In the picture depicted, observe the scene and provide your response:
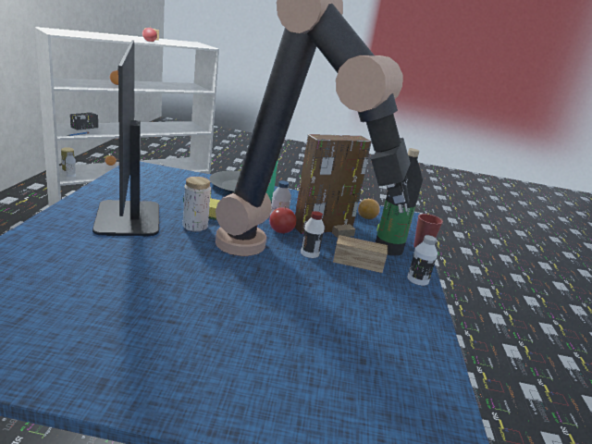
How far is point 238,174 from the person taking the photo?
1.771 meters

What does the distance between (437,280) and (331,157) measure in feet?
1.486

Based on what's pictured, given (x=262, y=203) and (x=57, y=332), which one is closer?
(x=57, y=332)

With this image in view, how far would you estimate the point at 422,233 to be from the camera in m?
1.409

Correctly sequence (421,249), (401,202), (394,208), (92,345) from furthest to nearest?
(394,208), (421,249), (401,202), (92,345)

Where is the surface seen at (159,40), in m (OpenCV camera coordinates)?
(-0.778, -1.037, 2.664)

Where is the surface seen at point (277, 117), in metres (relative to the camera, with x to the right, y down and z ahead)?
(-0.042, -0.242, 1.086)

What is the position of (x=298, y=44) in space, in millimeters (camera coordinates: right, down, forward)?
(5, -381, 1004)

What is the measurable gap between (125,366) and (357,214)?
3.275ft

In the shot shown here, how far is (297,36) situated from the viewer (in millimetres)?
996

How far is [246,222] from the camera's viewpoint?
119.2cm

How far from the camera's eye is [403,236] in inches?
53.37

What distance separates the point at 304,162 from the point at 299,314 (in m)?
0.503

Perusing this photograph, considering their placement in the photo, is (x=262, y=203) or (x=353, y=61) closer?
(x=353, y=61)

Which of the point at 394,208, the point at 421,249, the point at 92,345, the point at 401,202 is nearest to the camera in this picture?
the point at 92,345

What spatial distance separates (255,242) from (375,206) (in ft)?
1.638

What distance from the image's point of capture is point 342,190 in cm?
141.0

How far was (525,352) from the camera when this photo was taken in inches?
101.14

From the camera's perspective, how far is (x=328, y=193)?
139.3 cm

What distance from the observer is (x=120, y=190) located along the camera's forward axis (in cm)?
103.3

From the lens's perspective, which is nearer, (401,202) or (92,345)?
(92,345)

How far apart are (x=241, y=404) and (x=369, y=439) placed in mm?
217

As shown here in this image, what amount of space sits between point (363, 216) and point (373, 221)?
0.039 m
